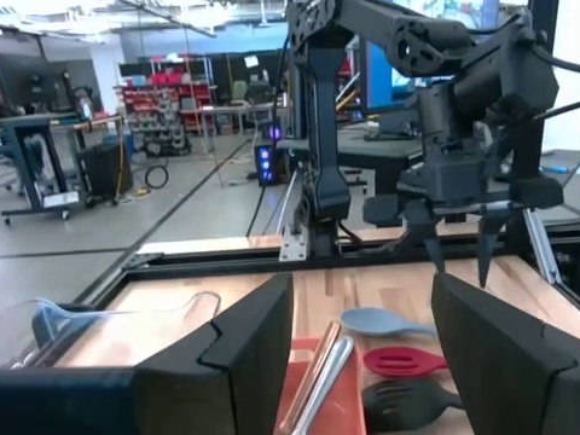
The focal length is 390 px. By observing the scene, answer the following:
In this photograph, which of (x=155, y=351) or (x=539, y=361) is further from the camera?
(x=155, y=351)

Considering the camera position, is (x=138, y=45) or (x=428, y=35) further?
(x=138, y=45)

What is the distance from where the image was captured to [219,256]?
790mm

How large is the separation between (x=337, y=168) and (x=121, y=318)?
1.380 ft

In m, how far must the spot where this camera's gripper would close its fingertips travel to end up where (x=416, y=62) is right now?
0.343

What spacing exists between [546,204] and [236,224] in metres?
3.109

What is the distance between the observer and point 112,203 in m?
4.269

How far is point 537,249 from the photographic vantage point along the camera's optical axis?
0.628 metres

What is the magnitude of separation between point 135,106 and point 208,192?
1.597 metres

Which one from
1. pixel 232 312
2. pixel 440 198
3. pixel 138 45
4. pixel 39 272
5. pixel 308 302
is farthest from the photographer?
pixel 138 45

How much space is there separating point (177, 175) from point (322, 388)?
5.023m

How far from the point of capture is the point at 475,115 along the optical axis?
0.348 meters

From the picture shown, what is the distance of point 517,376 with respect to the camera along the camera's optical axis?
63 mm

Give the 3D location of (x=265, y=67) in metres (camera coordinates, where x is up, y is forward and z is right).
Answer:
(1.907, 5.026, -0.301)

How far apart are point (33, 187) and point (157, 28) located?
230.7cm

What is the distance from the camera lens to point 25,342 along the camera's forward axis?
0.525m

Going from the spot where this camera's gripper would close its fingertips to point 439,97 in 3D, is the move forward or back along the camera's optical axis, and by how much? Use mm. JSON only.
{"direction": "forward", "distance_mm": 264}

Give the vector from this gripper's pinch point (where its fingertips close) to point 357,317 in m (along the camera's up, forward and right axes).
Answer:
(-0.118, 0.427, 0.073)

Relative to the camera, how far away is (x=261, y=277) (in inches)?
28.25

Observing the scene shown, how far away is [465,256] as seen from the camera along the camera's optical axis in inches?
27.45

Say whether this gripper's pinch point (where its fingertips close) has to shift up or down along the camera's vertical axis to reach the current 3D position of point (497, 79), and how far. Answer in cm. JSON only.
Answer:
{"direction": "up", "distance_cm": 13.8}

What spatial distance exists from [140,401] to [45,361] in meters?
0.607

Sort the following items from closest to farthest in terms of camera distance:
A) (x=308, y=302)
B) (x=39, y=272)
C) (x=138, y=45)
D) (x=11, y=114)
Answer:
(x=308, y=302) < (x=39, y=272) < (x=11, y=114) < (x=138, y=45)

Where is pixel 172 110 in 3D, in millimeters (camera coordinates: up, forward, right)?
(1344, 5093, -1466)

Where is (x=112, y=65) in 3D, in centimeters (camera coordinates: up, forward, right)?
(176.7, 477.1, -204.7)

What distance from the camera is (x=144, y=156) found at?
5.403m

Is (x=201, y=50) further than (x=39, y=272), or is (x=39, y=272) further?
(x=201, y=50)
